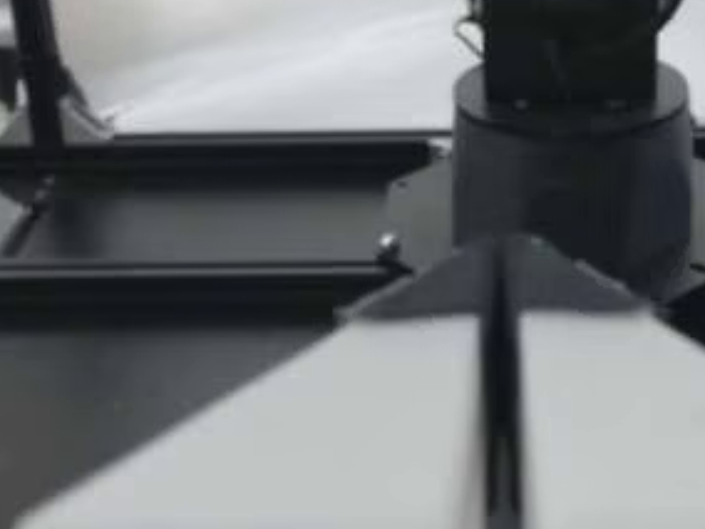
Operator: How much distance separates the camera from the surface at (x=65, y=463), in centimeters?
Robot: Roughly 69.4 centimeters
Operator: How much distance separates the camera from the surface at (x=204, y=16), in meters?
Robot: Roughly 1.059 meters
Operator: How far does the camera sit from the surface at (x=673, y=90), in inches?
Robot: Roughly 27.1 inches
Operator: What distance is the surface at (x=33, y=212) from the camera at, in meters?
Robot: Roughly 0.929 meters
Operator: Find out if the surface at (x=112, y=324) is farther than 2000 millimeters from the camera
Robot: No
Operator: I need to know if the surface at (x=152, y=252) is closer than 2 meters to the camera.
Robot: Yes
